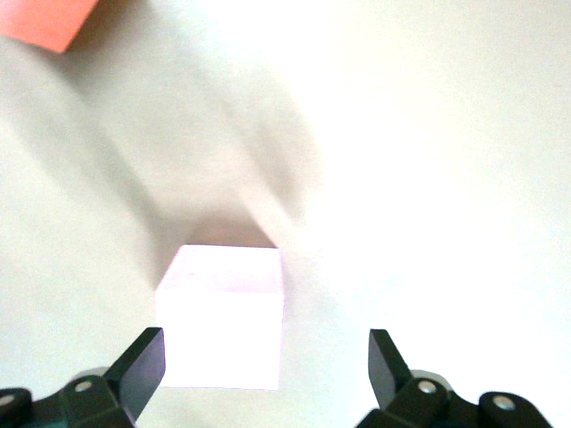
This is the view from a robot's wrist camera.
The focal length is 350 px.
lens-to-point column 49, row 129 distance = 20 cm
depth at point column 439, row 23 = 19 cm
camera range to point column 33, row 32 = 16 cm
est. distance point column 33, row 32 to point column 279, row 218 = 16 cm
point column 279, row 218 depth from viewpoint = 22 cm
